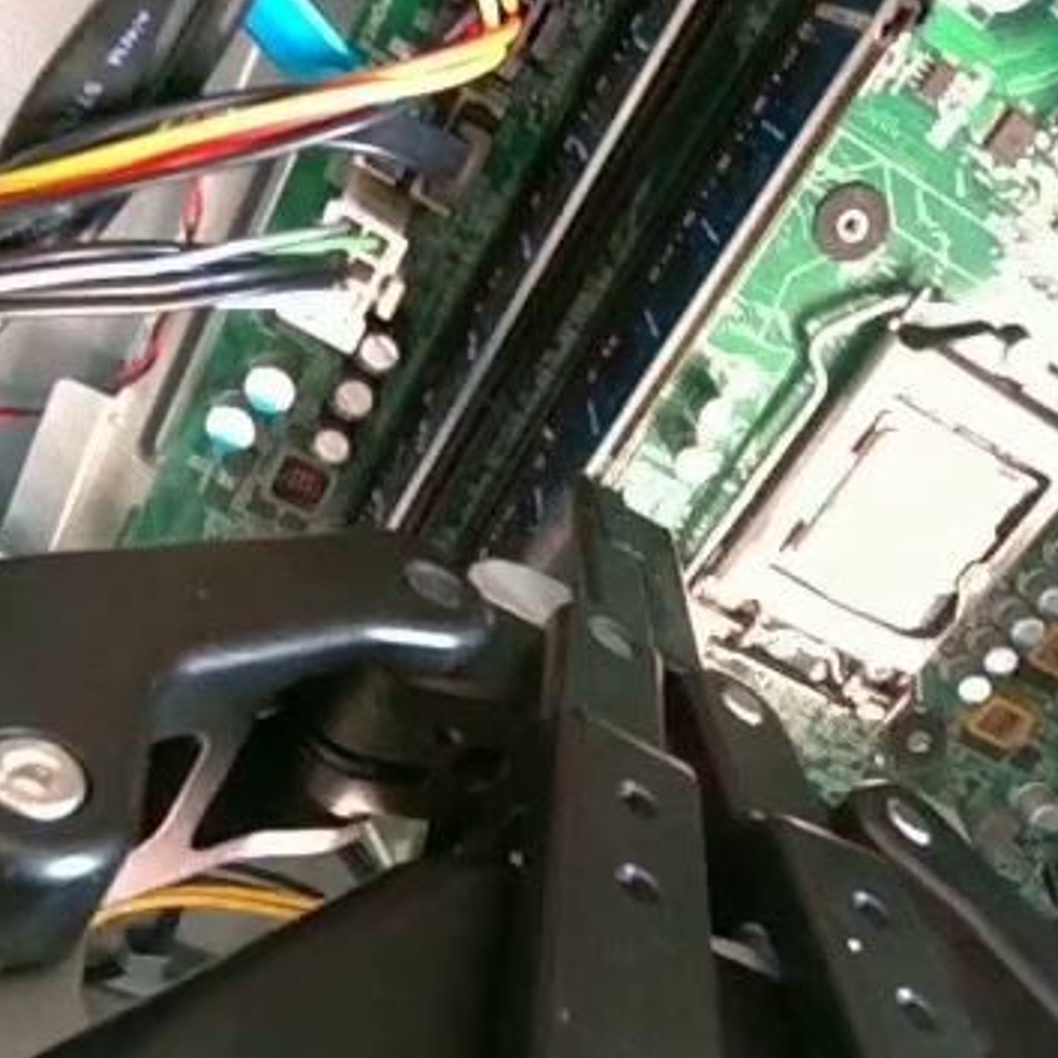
The physical width of the processor socket at pixel (879, 526) comes out to 6cm.
